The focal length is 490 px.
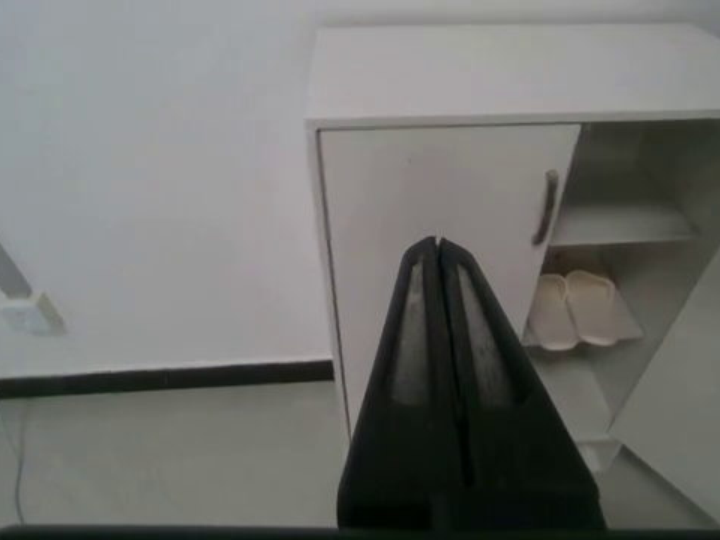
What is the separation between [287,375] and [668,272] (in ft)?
2.459

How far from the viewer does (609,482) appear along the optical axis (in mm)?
887

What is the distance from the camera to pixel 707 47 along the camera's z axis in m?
0.524

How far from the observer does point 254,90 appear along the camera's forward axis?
65.7 centimetres

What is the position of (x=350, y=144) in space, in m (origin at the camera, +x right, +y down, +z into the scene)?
(-0.007, -0.104, 0.408)

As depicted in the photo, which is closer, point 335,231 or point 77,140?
point 335,231

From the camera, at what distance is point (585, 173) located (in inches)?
27.56

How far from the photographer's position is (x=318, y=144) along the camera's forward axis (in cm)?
40.5

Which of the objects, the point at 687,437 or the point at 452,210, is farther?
the point at 687,437

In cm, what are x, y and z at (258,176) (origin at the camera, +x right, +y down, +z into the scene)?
(-14.9, -14.0, 73.9)

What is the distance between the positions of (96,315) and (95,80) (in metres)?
0.456

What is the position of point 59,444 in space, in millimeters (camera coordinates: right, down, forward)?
(-596, 348, 1006)

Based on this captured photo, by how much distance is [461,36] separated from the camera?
54.6 cm

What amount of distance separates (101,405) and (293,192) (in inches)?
26.34

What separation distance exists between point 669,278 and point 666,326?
7.0 centimetres

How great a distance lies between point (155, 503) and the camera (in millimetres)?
916

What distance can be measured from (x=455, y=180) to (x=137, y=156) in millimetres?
496

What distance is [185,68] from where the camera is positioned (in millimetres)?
638

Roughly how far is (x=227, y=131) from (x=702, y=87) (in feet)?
1.868

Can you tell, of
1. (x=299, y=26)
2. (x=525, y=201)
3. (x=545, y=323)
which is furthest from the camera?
(x=545, y=323)

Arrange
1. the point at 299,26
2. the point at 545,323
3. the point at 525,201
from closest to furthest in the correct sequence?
1. the point at 525,201
2. the point at 299,26
3. the point at 545,323

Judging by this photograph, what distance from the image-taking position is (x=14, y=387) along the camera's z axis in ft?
3.472
